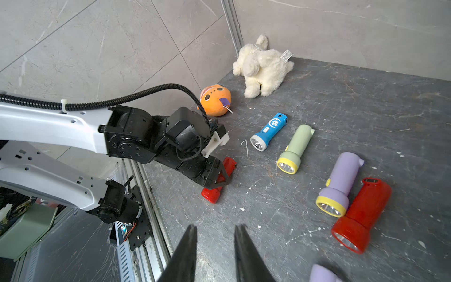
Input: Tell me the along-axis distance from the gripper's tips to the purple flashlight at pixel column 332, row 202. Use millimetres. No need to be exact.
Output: 145
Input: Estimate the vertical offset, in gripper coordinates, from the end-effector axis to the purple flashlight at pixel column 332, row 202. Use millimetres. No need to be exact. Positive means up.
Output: -128
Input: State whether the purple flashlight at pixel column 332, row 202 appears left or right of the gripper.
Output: right
